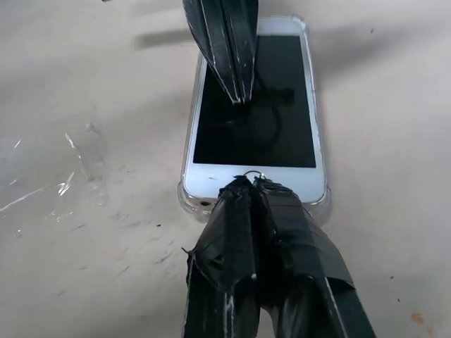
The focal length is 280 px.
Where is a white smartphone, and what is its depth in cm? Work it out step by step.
Pixel: (268, 136)
Edges: (191, 114), (315, 109)
Span in the image = √((315 − 191)² + (114 − 109)²) = 124 px
Actual span ≈ 5.6 cm
Distance from the camera = focal length × actual span / span in the image = 280 × 5.6 / 124 = 12.6 cm
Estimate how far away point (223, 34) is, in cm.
11.6
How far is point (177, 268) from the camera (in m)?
0.103
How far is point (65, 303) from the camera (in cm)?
9.9
